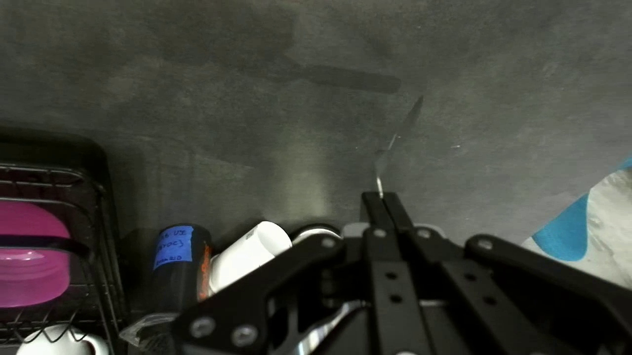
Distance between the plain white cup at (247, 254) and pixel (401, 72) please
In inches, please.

About 10.4 in.

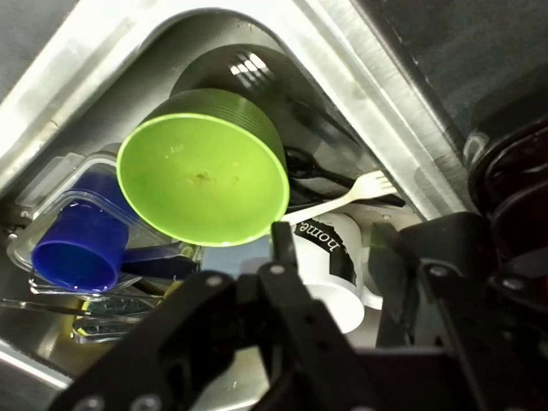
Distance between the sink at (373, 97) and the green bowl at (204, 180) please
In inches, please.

About 8.1 in.

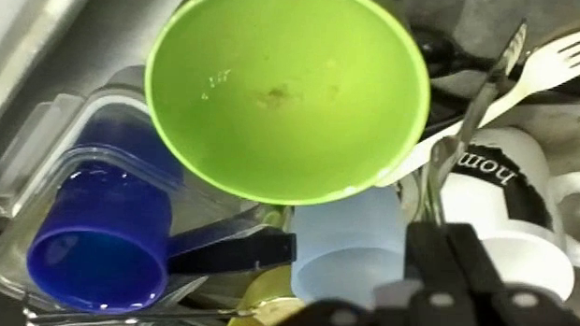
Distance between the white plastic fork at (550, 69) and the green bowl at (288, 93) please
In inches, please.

About 6.3 in.

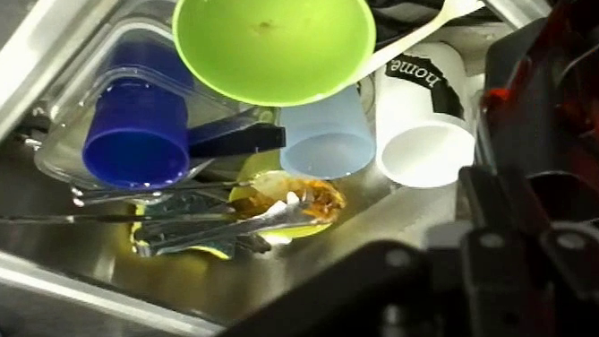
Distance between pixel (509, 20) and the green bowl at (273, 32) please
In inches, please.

About 7.7 in.

